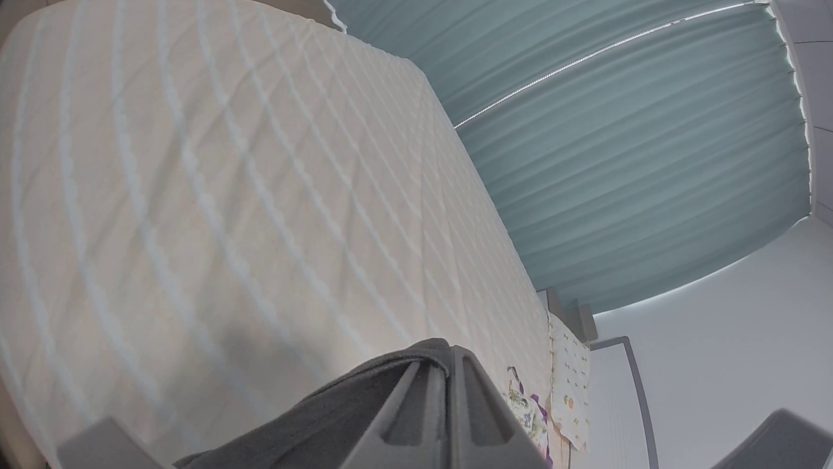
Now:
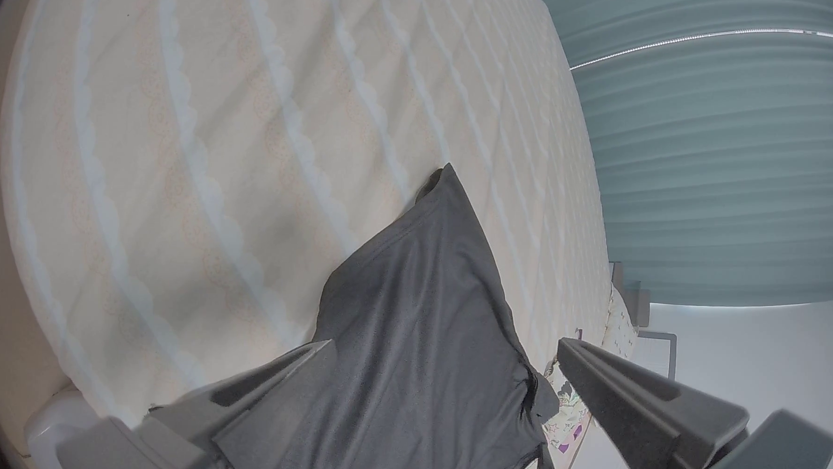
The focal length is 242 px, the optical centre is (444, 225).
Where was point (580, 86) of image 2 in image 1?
[473, 136]
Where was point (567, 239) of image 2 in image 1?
[465, 286]
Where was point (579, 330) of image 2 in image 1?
[512, 368]
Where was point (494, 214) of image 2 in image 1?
[354, 283]
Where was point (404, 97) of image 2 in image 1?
[242, 198]
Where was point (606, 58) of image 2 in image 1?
[488, 107]
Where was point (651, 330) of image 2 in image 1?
[602, 340]
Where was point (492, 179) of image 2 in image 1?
[348, 251]
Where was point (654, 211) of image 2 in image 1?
[567, 232]
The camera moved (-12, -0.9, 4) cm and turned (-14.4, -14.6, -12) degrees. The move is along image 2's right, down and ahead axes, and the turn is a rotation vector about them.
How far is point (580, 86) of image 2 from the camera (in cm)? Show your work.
Same point in image 1: (473, 136)
Lens distortion: too large to triangulate
Depth ≈ 113.2 cm
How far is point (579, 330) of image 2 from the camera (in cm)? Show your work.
Same point in image 1: (512, 368)
Lens distortion: too large to triangulate
Depth ≈ 69.2 cm
